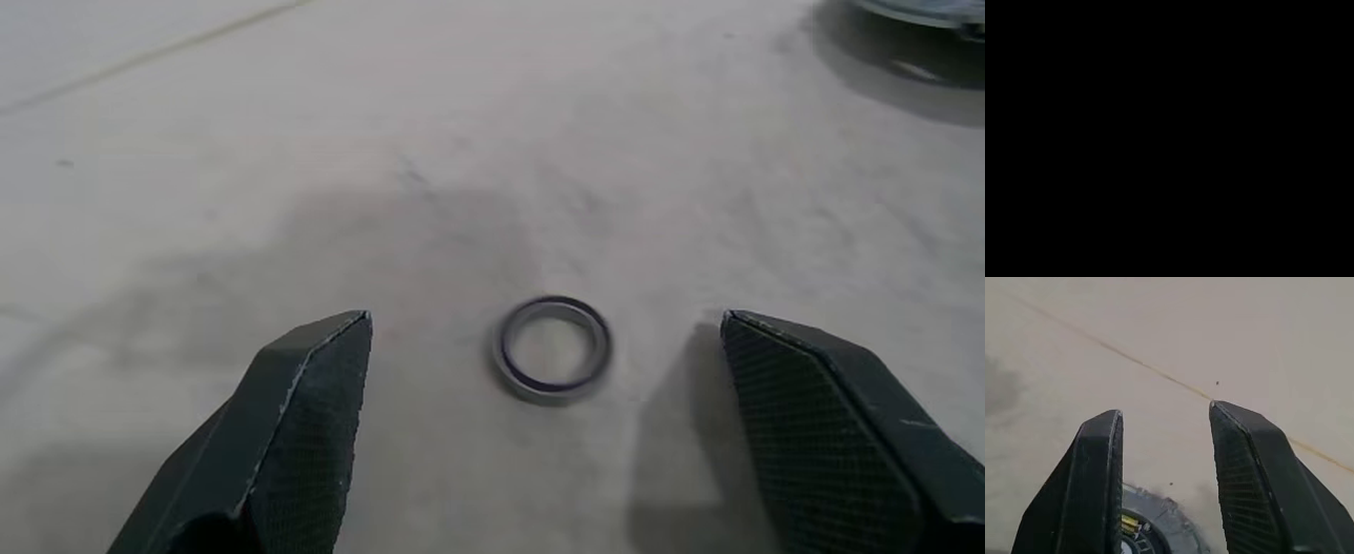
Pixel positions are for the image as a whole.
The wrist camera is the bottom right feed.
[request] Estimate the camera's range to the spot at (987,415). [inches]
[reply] Estimated at 10.3 inches.
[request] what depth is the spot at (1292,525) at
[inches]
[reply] 2.5 inches from the camera.
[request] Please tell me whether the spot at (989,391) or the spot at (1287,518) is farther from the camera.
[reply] My answer is the spot at (989,391).
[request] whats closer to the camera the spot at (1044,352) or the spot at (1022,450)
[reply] The spot at (1022,450) is closer.
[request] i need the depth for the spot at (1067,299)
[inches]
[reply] Roughly 15.5 inches from the viewpoint.
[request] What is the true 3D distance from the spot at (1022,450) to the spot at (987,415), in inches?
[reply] Around 1.6 inches, point to point.
